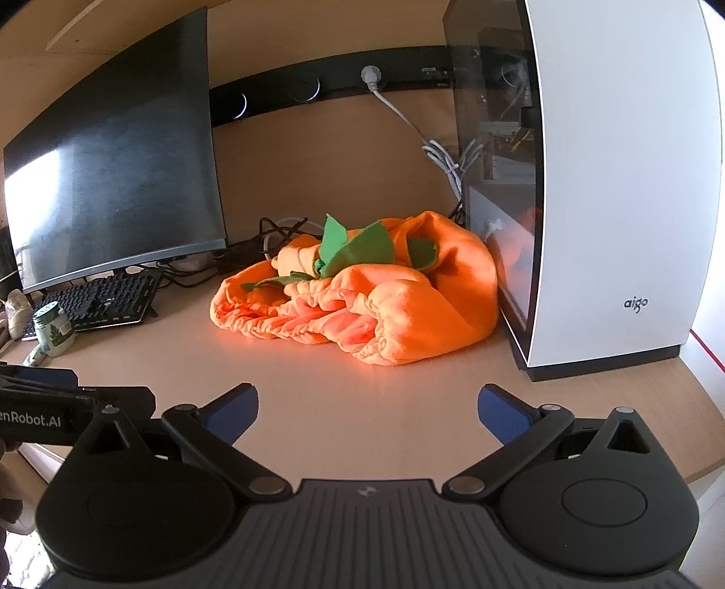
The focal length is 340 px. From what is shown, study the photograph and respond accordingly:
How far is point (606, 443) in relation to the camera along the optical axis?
60 millimetres

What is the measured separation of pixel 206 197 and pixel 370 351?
1.191ft

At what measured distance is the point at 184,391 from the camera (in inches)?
14.60

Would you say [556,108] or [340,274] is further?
[340,274]

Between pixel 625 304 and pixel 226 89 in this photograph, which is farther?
pixel 226 89

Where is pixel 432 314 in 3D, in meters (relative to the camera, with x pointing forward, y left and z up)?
(0.333, -0.066, -0.011)

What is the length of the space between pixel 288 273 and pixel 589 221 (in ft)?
1.170

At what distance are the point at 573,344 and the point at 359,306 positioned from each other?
21.5 cm

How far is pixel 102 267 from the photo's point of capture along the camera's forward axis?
1.692ft

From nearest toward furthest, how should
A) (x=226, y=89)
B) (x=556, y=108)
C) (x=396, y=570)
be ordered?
1. (x=396, y=570)
2. (x=556, y=108)
3. (x=226, y=89)

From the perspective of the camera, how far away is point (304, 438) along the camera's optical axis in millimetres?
303

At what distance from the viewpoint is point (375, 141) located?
54.5 centimetres

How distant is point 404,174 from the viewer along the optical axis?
569 mm

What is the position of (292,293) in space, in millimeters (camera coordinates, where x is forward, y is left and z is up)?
(408, 91, 12)

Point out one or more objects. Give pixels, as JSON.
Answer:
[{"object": "white glass-sided computer case", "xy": [611, 189]}]

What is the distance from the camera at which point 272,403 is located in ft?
1.137

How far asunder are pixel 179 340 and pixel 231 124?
41.7 centimetres

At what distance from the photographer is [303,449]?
293 millimetres
